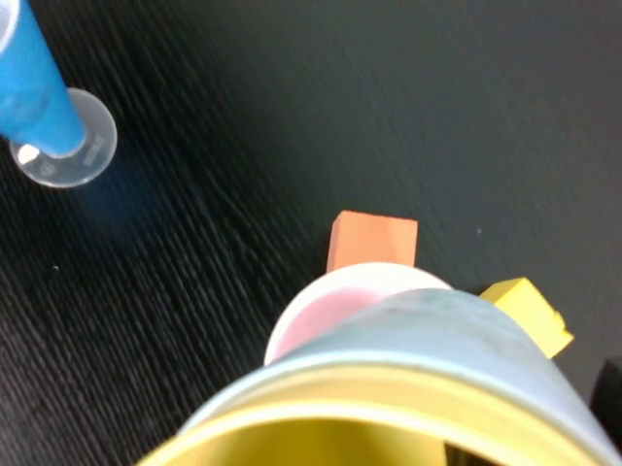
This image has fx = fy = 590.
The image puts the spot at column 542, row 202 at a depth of 31.0 centimetres.
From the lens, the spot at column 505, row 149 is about 31.2 centimetres away.
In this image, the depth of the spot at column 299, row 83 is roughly 30.6 centimetres.
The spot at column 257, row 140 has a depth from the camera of 29.9 centimetres.
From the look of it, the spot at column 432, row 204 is 30.3 centimetres from the camera.
